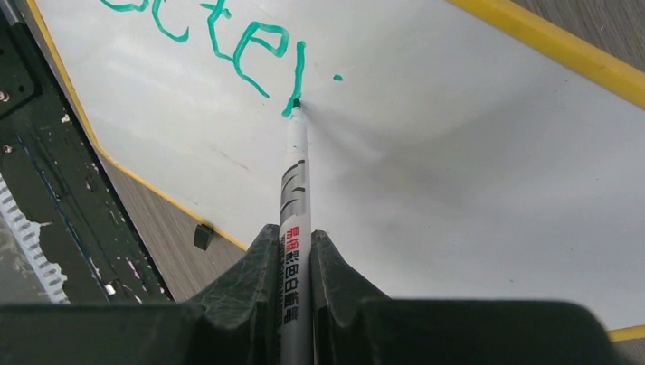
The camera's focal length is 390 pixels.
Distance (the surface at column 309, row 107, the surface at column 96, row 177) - 30.6 cm
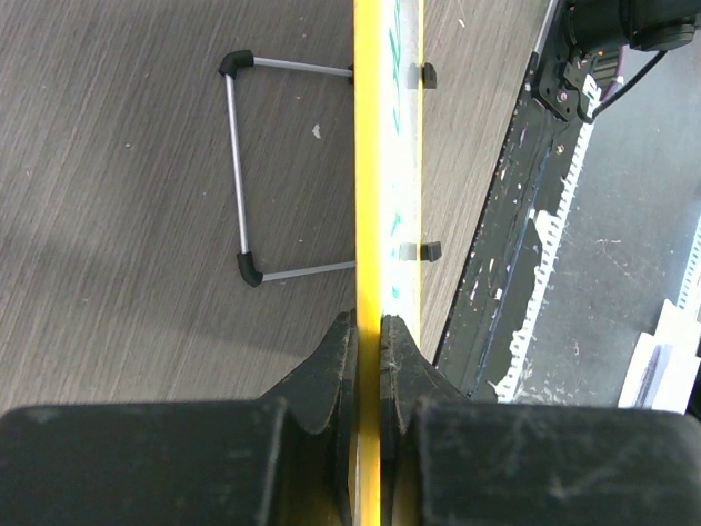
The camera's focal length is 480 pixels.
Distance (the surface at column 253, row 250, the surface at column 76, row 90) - 14.2 cm
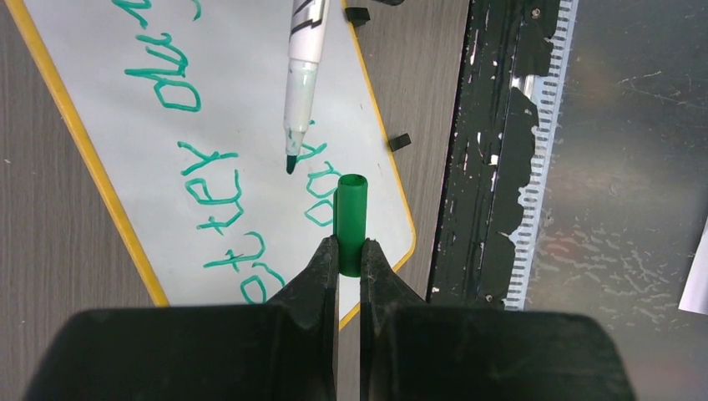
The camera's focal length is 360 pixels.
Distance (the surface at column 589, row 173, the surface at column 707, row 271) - 22.8 cm
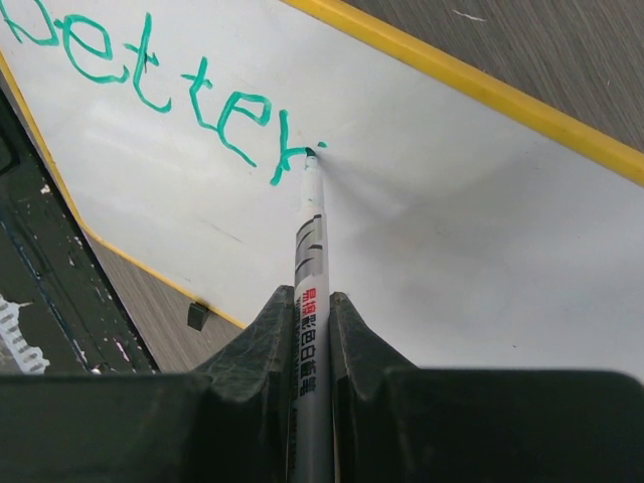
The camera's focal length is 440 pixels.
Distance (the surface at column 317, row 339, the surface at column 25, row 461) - 8.2 cm
